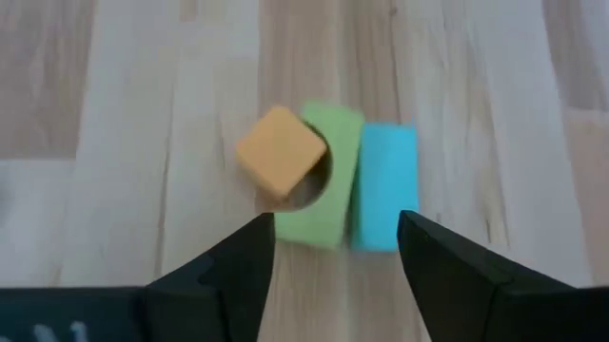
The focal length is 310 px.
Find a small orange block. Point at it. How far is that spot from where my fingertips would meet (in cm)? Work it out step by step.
Where the fingertips would meet: at (337, 226), depth ≈ 10.9 cm
Small orange block: at (282, 148), depth ≈ 13.3 cm
Forward = object depth − fingertip depth = 13.3 − 10.9 = 2.4 cm
Right of the fingertips ≈ -2.1 cm
Down from the fingertips ≈ -2.9 cm
Straight-line distance = √(forward² + right² + down²) = √(2.4² + (-2.1)² + (-2.9)²) = 4.3 cm
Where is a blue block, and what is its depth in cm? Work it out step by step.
Pixel: (385, 190)
Opposite edges: (383, 250), (389, 124)
Span in the image = √((389 − 383)² + (250 − 124)²) = 126 px
True span ≈ 5.9 cm
Distance = focal length × true span / span in the image = 310 × 5.9 / 126 = 14.5 cm
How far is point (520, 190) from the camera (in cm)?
16.8
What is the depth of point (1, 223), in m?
0.142
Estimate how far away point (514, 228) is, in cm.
16.4
